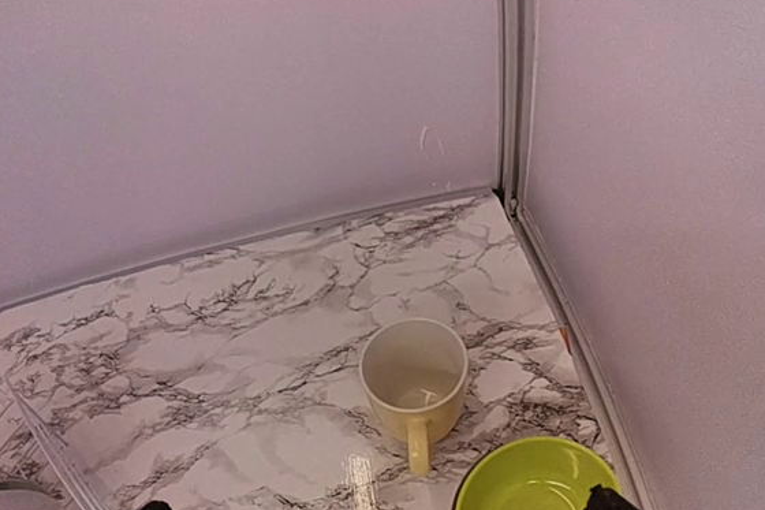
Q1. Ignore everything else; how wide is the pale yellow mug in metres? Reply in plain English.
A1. 0.078m wide.

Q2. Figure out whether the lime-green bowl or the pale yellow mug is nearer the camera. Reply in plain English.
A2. The lime-green bowl is closer to the camera.

